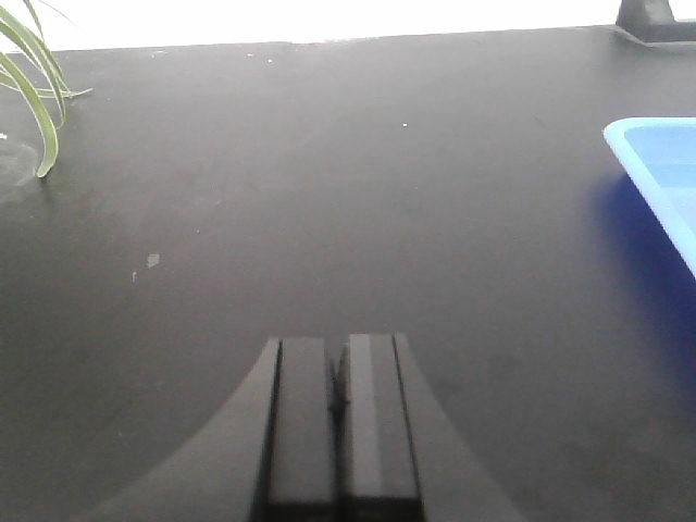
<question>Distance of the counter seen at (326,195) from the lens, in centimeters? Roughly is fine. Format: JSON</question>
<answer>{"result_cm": 43}</answer>
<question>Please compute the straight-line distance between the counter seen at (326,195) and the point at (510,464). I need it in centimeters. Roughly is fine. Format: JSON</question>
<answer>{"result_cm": 25}</answer>
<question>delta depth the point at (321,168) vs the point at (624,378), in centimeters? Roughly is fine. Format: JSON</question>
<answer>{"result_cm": 19}</answer>
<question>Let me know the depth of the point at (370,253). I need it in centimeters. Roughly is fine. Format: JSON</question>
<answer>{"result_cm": 36}</answer>
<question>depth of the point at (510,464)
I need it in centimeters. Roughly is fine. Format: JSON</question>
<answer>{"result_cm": 24}</answer>
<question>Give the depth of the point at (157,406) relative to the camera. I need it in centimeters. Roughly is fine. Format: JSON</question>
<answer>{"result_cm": 27}</answer>
